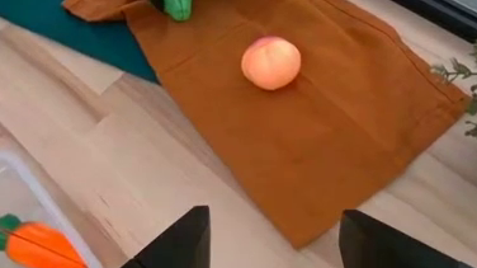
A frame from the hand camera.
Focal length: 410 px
Say the carrot is blown rightward. Does it drift toward the edge or the middle of the image?
[a] the edge
[b] the middle

b

Relative to the gripper in the camera image, which side does the carrot leave unoccupied, left or right?
[a] left
[b] right

b

